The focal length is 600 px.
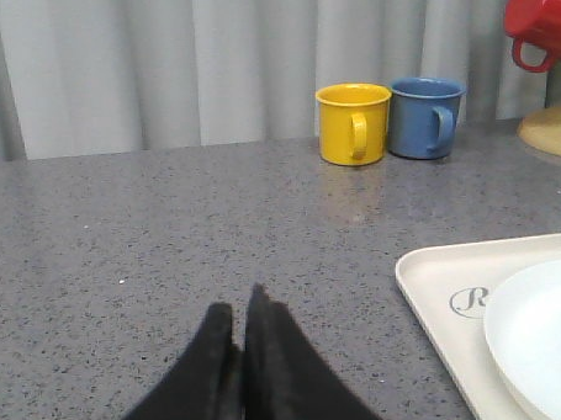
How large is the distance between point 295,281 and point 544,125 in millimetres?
409

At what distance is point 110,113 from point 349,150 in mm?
272

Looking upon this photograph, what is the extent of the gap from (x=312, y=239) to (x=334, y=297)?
0.087 meters

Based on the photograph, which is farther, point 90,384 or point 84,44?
point 84,44

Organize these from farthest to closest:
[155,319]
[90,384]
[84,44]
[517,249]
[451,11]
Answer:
[451,11] > [84,44] > [517,249] > [155,319] > [90,384]

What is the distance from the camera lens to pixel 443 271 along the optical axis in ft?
1.459

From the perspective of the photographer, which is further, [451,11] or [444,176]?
[451,11]

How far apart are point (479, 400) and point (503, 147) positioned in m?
0.410

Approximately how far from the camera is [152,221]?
53.8 cm

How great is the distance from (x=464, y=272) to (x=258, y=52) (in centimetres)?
35.9

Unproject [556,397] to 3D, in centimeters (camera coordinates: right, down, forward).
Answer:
(14.5, 9.9, 32.9)

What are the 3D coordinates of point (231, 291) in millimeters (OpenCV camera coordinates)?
(-36, 59, 433)

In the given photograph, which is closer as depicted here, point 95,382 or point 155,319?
point 95,382

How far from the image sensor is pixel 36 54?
63.2cm

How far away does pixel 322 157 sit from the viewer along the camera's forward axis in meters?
0.663

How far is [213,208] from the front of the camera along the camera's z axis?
558 millimetres

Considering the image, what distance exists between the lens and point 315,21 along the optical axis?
0.677 metres

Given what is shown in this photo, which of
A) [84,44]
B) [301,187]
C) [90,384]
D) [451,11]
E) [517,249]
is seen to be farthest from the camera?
[451,11]

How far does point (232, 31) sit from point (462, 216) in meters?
0.317

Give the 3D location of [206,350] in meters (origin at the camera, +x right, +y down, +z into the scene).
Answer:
(-0.012, 0.023, 0.099)

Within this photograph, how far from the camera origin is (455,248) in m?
0.455

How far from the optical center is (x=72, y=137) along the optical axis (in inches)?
26.75

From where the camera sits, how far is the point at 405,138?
64.3 centimetres
